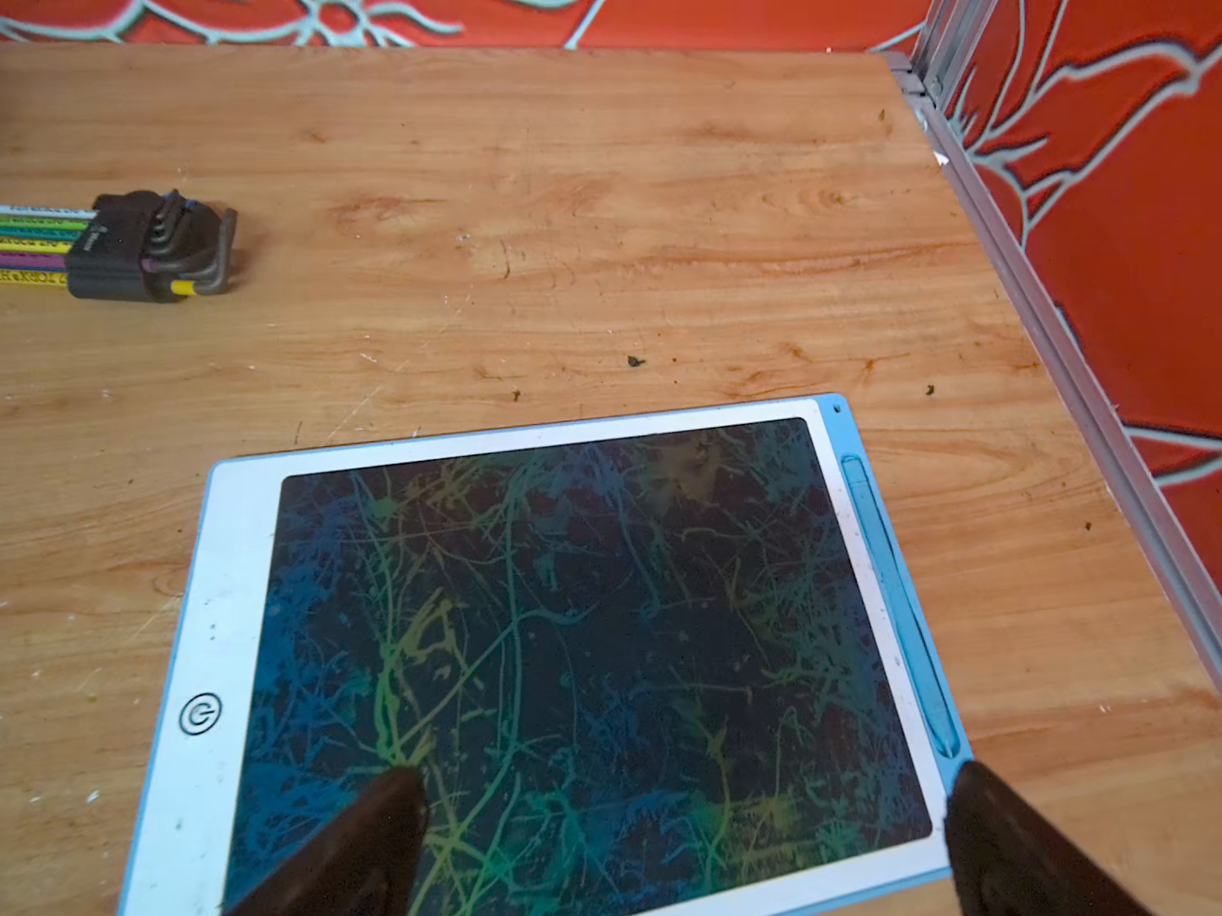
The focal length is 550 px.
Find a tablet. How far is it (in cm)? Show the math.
Location: (601, 620)
Opposite edges: (156, 744), (936, 661)
Size in the image = √((936 − 156)² + (744 − 661)²) = 784 px
Real size ≈ 28.3 cm
Distance from the camera = focal length × real size / size in the image = 550 × 28.3 / 784 = 19.9 cm
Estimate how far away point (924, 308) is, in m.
0.316
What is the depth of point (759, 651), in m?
0.219
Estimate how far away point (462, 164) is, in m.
0.336
